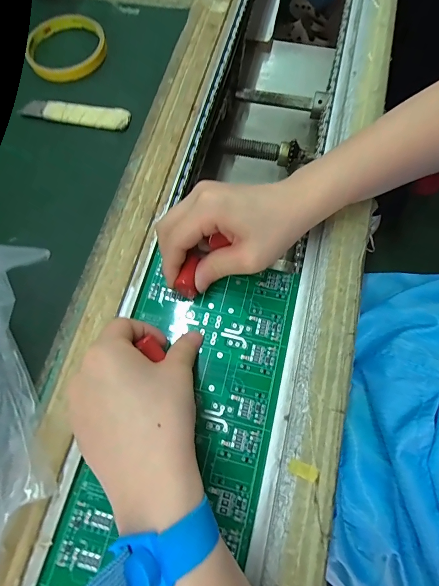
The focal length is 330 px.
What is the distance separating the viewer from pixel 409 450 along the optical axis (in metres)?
0.301

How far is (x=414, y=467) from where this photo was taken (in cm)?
30.0

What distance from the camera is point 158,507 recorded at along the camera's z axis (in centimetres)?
15.7

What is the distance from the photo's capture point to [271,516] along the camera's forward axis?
215 millimetres

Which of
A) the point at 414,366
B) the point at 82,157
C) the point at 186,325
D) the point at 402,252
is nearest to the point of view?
the point at 186,325

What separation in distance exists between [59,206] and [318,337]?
346 mm

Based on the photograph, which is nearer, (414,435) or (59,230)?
(414,435)

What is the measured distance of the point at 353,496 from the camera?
0.333m

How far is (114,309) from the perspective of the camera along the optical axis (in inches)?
10.37

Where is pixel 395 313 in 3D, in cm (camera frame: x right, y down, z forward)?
(20.7, 2.5, 39.3)

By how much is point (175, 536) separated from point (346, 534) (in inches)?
10.07

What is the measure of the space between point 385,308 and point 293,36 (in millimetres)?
1306

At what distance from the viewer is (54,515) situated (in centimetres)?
22.3

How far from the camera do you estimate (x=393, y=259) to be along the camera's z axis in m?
1.196

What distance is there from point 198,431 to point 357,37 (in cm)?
41.8

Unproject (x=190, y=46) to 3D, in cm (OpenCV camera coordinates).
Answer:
(-3.0, -26.0, 35.2)

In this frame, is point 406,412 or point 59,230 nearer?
point 406,412

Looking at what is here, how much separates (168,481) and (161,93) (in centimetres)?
33.7

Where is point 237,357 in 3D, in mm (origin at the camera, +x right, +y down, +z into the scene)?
(14, 50, 259)

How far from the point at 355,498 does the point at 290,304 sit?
217 mm

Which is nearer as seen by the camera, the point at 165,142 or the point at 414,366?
the point at 165,142

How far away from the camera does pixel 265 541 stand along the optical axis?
211 millimetres

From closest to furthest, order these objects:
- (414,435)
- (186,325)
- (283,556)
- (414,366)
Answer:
1. (283,556)
2. (186,325)
3. (414,435)
4. (414,366)
